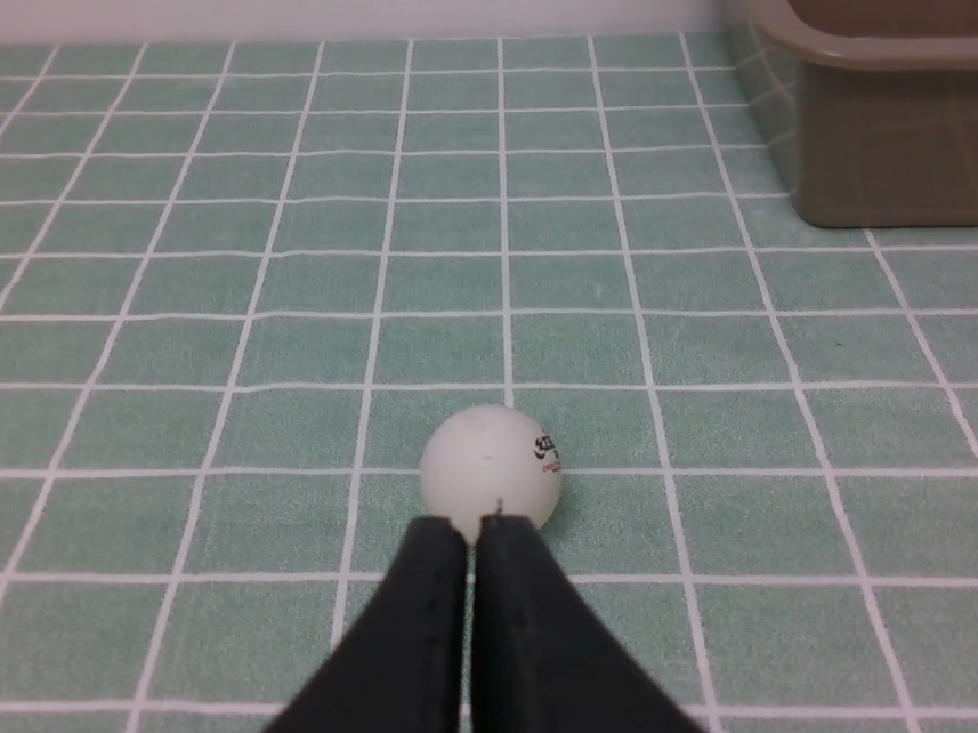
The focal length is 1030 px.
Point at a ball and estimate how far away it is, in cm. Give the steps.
Pixel: (491, 466)
Opposite edges: (422, 489), (557, 452)
Size in the image = sqrt((557 - 422)^2 + (489 - 452)^2) = 140 px
True size ≈ 3.8 cm
Depth = focal length * true size / size in the image = 1030 * 3.8 / 140 = 28.0 cm
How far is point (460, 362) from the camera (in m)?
0.342
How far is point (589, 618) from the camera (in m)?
0.091
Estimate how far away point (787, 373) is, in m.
0.333
